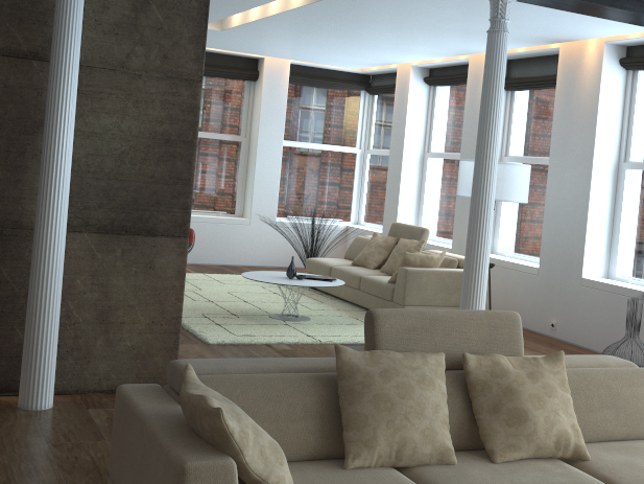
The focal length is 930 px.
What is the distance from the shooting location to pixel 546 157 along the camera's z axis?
10216 mm

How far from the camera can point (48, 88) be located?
532 cm

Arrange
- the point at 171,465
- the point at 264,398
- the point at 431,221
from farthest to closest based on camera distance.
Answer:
the point at 431,221 → the point at 264,398 → the point at 171,465

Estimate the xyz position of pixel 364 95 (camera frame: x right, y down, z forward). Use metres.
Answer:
(0.66, -2.27, 14.25)

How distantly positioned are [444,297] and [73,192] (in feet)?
15.7

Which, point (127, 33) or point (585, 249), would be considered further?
point (585, 249)

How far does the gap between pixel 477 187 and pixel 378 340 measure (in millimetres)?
2849

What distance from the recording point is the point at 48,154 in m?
5.33

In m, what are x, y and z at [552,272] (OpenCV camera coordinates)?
(2.38, 0.31, 9.47)

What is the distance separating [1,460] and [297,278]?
477 cm

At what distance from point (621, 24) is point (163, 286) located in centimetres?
460

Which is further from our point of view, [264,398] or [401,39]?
[401,39]

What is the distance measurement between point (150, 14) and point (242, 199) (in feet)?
26.0

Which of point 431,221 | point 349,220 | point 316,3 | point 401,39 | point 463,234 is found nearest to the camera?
point 316,3

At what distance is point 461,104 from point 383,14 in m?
3.61

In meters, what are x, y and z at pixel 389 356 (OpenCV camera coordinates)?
(0.28, 0.47, 3.83)

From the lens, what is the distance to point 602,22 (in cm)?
783

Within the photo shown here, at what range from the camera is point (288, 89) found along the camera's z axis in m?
13.7

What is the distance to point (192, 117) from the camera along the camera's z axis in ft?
19.4

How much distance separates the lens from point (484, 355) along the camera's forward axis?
13.4ft

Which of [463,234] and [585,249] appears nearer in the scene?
[585,249]

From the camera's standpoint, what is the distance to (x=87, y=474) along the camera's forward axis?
447 cm

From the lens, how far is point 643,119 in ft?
29.1
